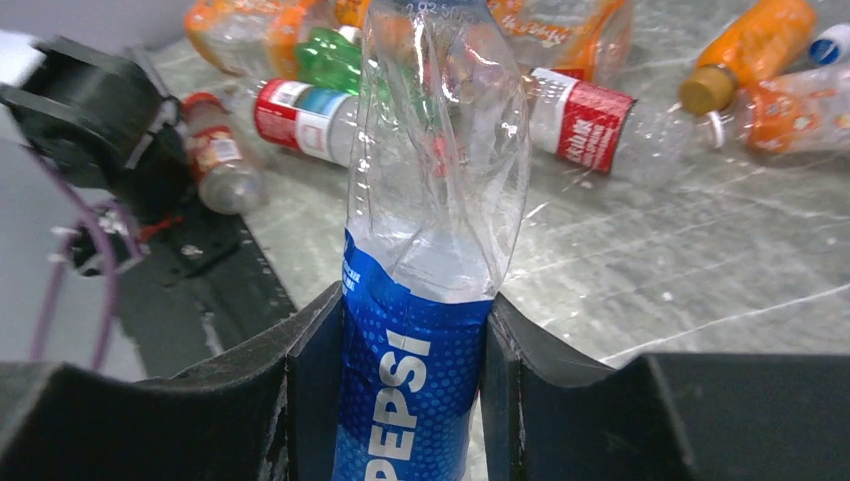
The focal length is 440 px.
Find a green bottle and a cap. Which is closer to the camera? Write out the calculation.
Green bottle: at (329, 52), depth ≈ 41.7 cm
Cap: at (707, 90), depth ≈ 36.5 cm
Compare the depths: 36.5 < 41.7
Answer: cap
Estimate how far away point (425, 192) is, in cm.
11.3
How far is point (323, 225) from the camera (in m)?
0.39
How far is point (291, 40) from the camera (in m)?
0.43
